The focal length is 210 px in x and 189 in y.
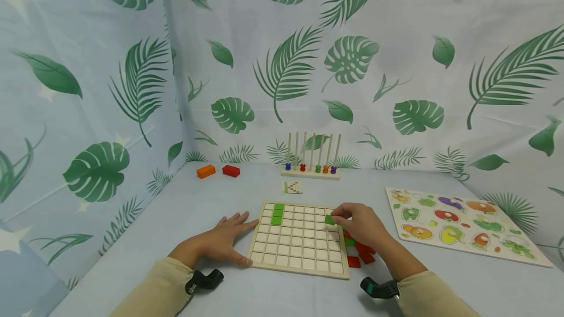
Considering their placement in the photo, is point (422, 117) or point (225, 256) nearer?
point (225, 256)

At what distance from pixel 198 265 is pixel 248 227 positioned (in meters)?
0.146

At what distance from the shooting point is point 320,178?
759 millimetres

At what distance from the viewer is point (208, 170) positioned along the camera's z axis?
769 millimetres

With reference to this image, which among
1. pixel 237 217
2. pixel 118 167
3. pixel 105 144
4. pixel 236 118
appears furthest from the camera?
pixel 236 118

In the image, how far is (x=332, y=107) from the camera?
66.8cm

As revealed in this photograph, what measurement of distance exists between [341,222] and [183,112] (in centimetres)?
63.3

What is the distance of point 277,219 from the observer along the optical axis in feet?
1.895

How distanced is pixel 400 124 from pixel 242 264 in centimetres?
64.7

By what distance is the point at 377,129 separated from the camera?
69.7 centimetres

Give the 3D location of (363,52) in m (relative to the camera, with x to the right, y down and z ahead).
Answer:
(0.245, -0.321, 0.578)

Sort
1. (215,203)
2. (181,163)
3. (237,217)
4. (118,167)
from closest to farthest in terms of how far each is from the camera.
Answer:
(118,167)
(237,217)
(215,203)
(181,163)

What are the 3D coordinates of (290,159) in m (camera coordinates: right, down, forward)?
(0.064, 0.002, 0.776)

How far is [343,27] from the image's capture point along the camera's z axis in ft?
1.773

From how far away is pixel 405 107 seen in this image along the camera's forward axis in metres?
0.654

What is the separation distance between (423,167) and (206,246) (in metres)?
0.798

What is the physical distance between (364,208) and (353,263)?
13.6cm

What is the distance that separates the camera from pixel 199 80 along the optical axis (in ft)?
2.163

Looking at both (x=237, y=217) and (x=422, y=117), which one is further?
(x=422, y=117)

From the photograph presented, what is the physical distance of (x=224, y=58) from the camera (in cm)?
60.9

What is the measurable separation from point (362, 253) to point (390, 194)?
264mm

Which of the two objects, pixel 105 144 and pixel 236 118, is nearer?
pixel 105 144

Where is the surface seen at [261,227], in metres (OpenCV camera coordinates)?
(-0.030, 0.200, 0.554)
